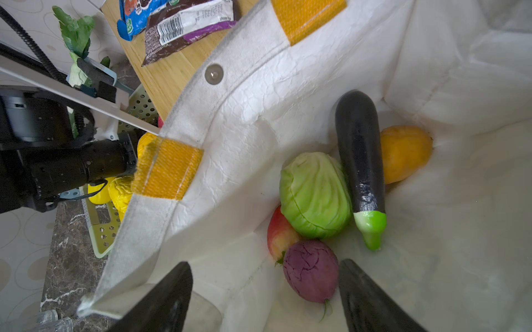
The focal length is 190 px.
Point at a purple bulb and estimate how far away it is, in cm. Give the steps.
Pixel: (311, 273)
Edges: (297, 293), (331, 249)
Size in pixels = sqrt((331 - 297)^2 + (293 - 249)^2) = 56 px
True size ≈ 5.5 cm
Depth = focal length * true size / size in pixels = 190 * 5.5 / 56 = 18.7 cm
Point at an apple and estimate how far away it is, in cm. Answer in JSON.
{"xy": [279, 232], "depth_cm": 24.4}
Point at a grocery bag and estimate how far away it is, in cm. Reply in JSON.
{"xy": [244, 115], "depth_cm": 16.5}
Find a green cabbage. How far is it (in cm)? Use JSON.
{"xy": [314, 195], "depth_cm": 19.2}
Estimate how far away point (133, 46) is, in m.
0.243
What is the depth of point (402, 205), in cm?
20.9
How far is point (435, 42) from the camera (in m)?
0.121
